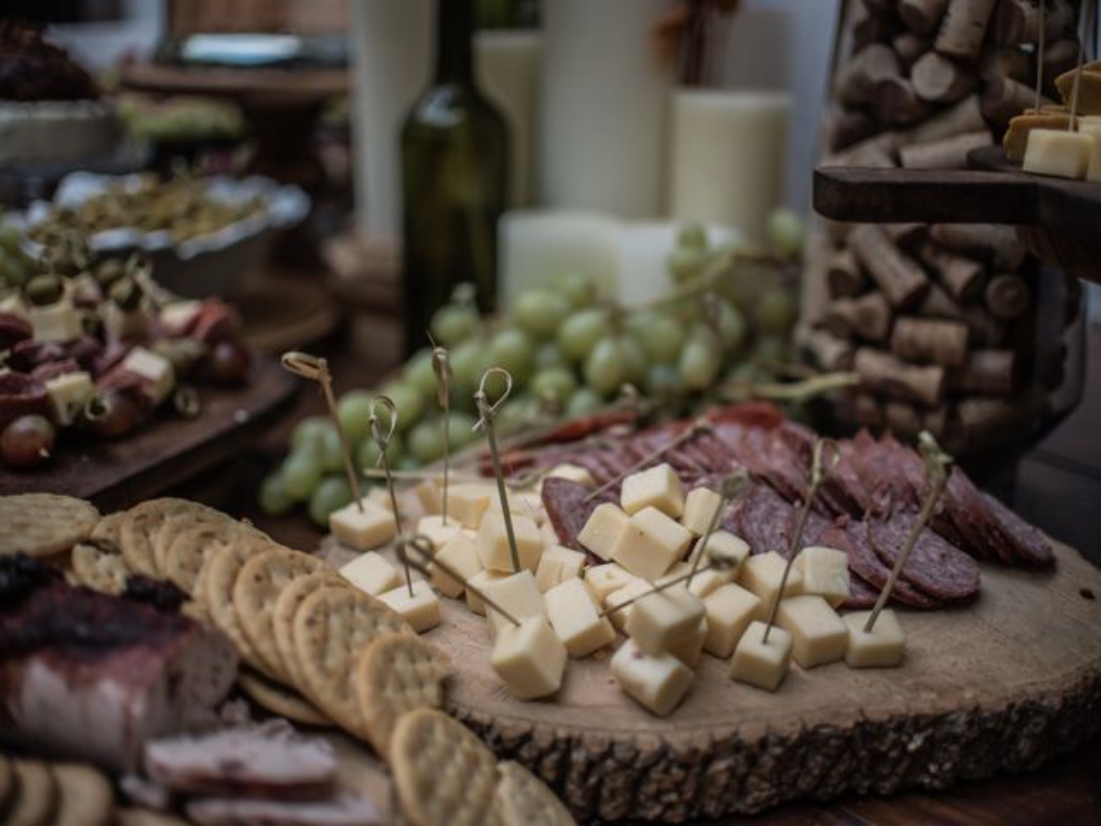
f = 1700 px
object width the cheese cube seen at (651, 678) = 2 cm
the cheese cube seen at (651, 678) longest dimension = 3 cm
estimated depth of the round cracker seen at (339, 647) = 58 cm
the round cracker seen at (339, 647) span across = 5 cm
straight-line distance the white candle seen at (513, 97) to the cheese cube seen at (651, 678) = 65 cm
